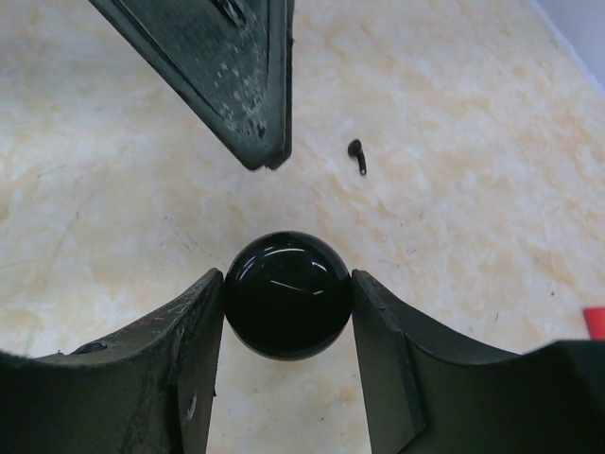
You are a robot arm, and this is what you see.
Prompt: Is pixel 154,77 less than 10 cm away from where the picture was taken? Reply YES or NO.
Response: NO.

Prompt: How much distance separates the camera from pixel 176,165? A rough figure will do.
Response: 29 cm from the camera.

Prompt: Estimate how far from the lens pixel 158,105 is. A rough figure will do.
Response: It's 31 cm away.

